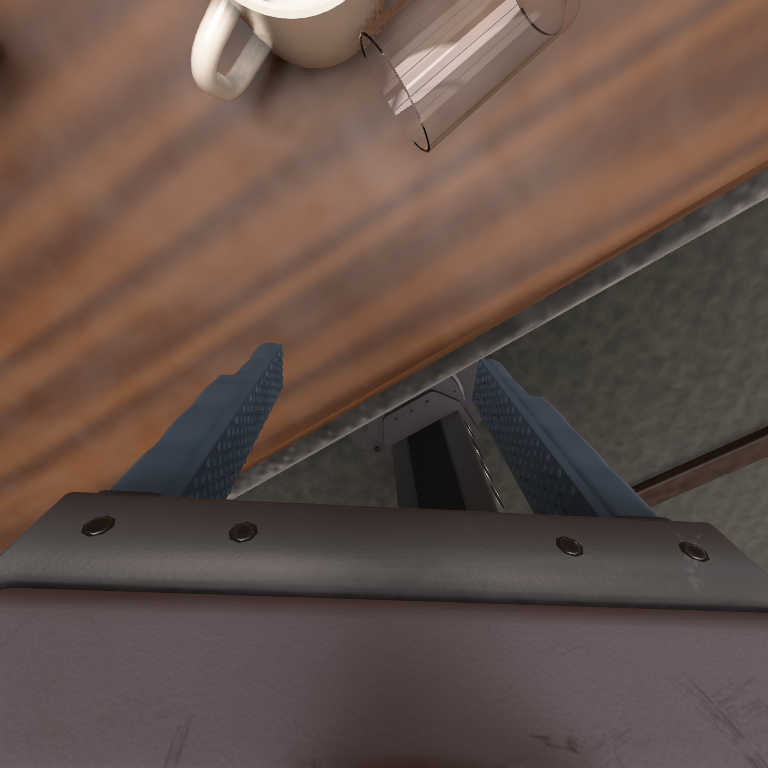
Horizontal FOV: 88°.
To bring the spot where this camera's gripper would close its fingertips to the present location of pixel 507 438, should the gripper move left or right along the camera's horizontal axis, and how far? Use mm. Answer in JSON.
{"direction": "right", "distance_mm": 52}

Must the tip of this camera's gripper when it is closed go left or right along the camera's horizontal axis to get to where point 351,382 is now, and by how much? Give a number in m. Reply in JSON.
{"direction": "left", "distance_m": 0.026}

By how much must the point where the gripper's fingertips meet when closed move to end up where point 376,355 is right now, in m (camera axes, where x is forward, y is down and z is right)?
(0.121, -0.018, -0.004)

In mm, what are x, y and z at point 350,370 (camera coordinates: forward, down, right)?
(334, -11, -28)

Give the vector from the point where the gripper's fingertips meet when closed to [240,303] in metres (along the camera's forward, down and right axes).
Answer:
(0.096, -0.056, -0.108)

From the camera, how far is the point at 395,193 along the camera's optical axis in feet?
0.899

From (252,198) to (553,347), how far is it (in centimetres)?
109.1

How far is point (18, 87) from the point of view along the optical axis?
0.239m

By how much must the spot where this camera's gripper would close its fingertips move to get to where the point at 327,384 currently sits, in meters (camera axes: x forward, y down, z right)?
(0.131, 0.006, -0.046)

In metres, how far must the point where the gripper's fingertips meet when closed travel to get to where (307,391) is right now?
0.148

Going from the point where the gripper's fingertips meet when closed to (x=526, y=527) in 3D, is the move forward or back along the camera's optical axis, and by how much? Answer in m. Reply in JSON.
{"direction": "back", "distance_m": 0.132}

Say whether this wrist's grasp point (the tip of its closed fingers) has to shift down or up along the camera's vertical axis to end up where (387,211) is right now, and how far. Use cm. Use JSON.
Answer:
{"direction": "up", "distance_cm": 11.5}

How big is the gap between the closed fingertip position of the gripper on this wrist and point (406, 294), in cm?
11.8

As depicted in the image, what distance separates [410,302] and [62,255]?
25.2 centimetres

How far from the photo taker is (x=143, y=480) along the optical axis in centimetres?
9.5

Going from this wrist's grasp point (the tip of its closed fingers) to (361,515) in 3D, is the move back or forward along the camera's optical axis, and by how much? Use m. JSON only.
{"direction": "back", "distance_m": 0.133}

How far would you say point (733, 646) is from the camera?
5.7 cm

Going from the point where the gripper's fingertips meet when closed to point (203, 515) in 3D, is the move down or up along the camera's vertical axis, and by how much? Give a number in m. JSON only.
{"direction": "down", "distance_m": 0.030}

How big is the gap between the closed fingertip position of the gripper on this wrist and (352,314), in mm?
117

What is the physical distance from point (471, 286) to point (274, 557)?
27.5 cm
